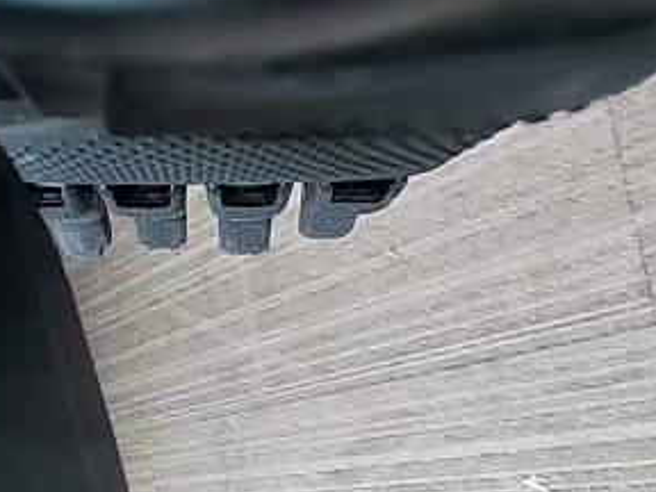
Camera-to-point [228, 484] range?
approx. 0.89 metres
Distance of point [288, 274] from the lens?
approx. 0.86 metres
Roughly how far is point [26, 92] from point [28, 28] in the actual scene?
approx. 0.01 metres
Give me the range from the camera to point [365, 249].
approx. 0.80 metres
